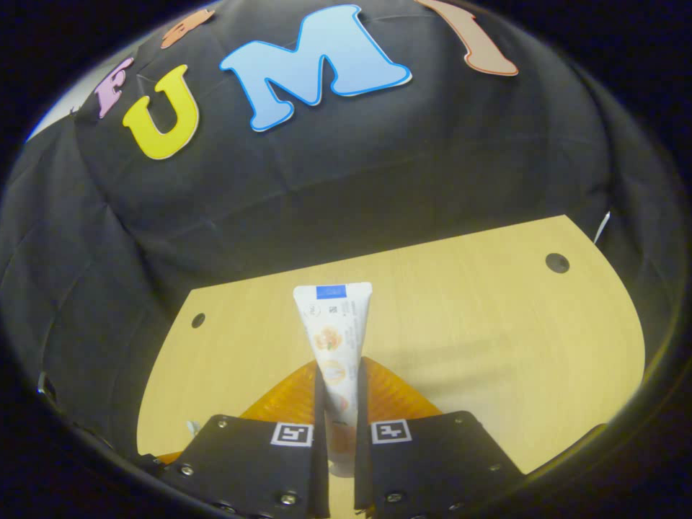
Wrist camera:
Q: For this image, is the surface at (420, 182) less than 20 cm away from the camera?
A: No.
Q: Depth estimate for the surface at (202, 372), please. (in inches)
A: 13.9 in.
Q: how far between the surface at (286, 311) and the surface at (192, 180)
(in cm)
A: 45.2 cm.
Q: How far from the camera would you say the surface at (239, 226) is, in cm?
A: 55.8 cm.
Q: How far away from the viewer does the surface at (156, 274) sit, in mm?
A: 725 mm.
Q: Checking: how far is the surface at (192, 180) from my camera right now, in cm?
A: 47.0 cm.
